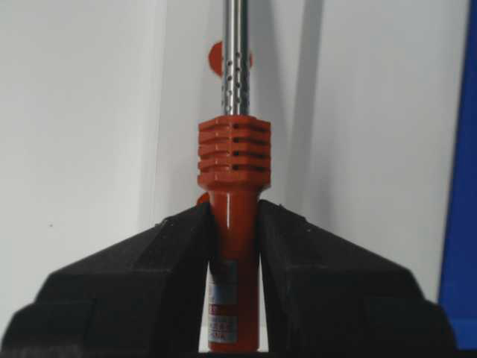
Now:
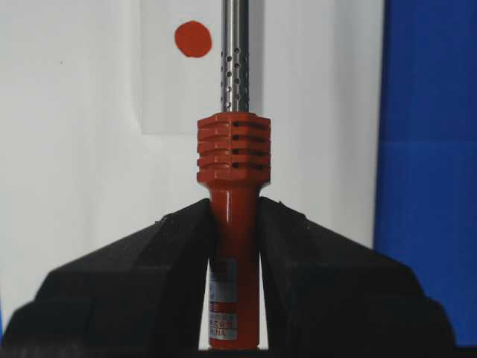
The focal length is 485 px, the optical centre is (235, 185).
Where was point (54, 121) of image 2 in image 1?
[46, 267]
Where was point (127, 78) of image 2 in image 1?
[142, 216]
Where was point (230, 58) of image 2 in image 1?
moved
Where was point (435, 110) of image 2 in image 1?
out of view
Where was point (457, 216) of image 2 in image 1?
out of view
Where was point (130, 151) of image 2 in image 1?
hidden
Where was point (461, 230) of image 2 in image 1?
out of view
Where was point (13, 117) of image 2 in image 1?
out of view
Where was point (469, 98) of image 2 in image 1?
out of view
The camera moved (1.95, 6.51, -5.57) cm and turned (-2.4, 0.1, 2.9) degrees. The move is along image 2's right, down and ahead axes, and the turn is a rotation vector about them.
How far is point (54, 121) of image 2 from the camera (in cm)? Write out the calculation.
Match in image 1: (46, 267)
Lens distortion: small
Corrected for the turn = (46, 267) rotated by (2.4, -0.1, -2.9) degrees = (50, 256)
Shift in y = 256 − 121 = 135 px
Pixels from centre = 256 − 185 = 71 px
Depth = (focal length × move down − pixels from centre × move ahead) ÷ shift = (485 × 6.51 − 71 × (-5.57)) ÷ 135 = (3157.35 − (-395.47)) ÷ 135 = 3552.82 ÷ 135 = 26.3 cm
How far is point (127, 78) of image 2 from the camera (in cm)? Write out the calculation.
Match in image 1: (142, 216)
Lens distortion: small
Corrected for the turn = (142, 216) rotated by (2.4, -0.1, -2.9) degrees = (142, 200)
Shift in y = 200 − 78 = 122 px
Pixels from centre = 200 − 185 = 15 px
Depth = (focal length × move down − pixels from centre × move ahead) ÷ shift = (485 × 6.51 − 15 × (-5.57)) ÷ 122 = (3157.35 − (-83.55)) ÷ 122 = 3240.9 ÷ 122 = 26.6 cm
